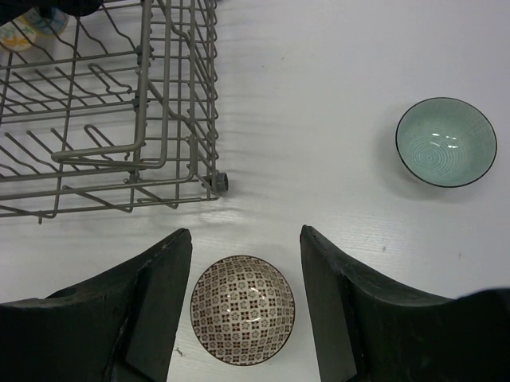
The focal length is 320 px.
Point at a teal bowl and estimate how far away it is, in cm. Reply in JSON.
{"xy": [447, 145], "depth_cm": 39.9}
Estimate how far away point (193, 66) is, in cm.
31.3
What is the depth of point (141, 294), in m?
0.084
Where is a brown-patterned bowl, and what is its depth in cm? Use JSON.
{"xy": [243, 312], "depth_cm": 39.0}
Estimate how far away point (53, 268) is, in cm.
44.0
